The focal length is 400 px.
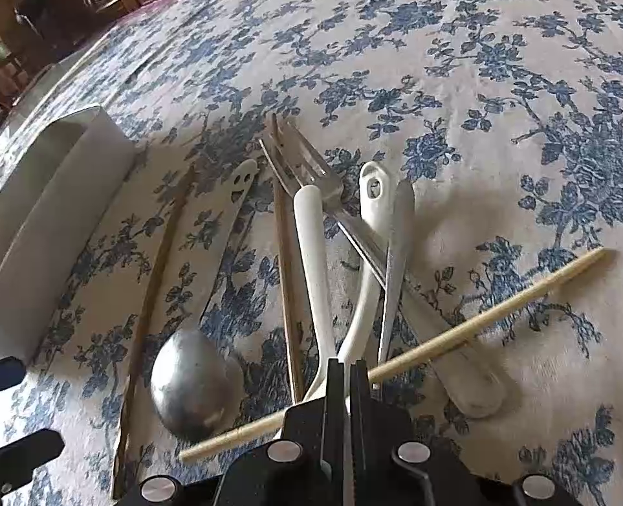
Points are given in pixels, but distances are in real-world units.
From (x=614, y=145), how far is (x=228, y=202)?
220mm

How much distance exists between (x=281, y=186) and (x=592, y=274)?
0.536ft

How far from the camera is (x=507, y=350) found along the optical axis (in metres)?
0.133

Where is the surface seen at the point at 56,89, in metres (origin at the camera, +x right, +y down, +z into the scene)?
(-0.501, -0.322, 0.613)

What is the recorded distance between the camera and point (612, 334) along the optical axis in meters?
0.119

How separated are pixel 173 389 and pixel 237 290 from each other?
2.26 inches

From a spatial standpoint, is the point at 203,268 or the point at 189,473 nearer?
the point at 189,473

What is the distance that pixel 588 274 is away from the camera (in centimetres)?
13.5

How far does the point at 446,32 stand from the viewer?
260mm

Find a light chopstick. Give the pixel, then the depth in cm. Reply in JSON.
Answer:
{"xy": [474, 331], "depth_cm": 13.9}

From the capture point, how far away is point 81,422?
183 mm

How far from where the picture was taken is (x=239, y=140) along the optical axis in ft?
0.854

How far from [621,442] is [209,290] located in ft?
0.642

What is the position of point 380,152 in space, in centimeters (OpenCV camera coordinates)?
(3.7, -5.5, 20.9)

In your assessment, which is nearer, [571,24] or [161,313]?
[161,313]

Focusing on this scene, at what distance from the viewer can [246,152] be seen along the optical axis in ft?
0.821

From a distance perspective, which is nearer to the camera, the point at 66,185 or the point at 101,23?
the point at 66,185

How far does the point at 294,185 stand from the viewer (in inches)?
8.52
